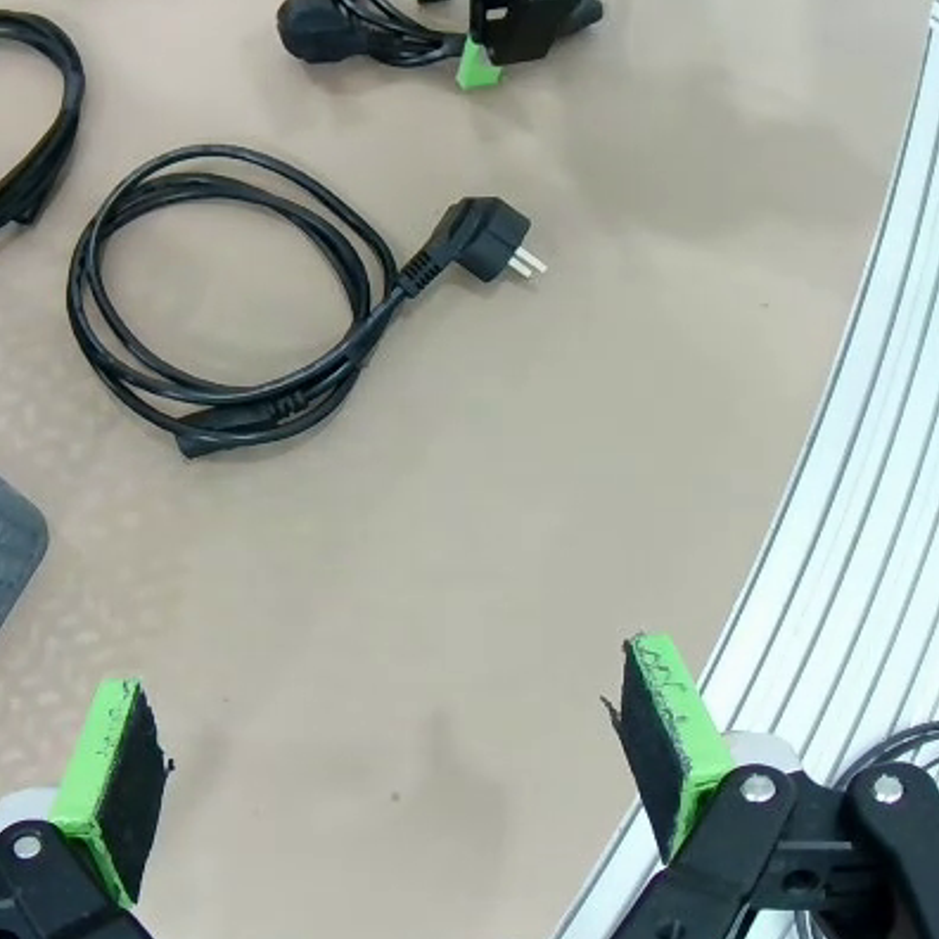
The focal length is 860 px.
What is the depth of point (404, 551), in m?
0.38
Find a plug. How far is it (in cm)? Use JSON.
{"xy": [480, 233], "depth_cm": 38.8}
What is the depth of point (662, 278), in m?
0.42
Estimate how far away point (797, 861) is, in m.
0.09
